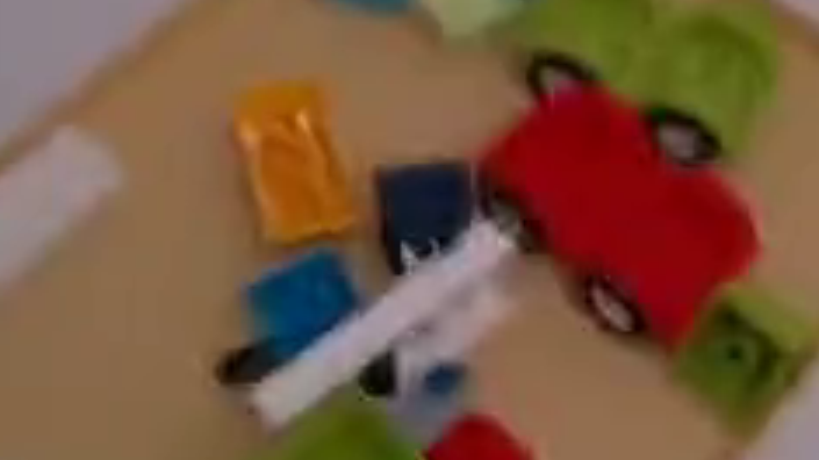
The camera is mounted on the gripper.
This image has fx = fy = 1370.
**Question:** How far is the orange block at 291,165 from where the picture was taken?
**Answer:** 47 cm

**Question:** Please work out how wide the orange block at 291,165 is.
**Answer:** 3 cm

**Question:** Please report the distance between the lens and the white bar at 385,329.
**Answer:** 42 cm

